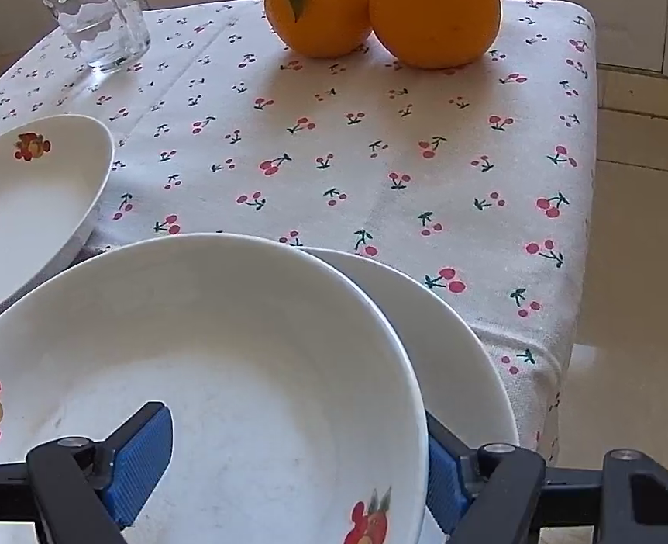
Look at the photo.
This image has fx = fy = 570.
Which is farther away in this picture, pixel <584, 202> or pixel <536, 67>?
pixel <536, 67>
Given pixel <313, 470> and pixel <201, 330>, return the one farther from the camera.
pixel <201, 330>
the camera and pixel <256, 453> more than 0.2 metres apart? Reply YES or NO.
NO
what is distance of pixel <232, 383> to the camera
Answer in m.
0.170
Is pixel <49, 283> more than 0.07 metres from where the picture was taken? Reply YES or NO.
YES
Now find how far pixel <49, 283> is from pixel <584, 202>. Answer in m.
0.239
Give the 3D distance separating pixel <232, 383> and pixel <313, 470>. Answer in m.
0.039
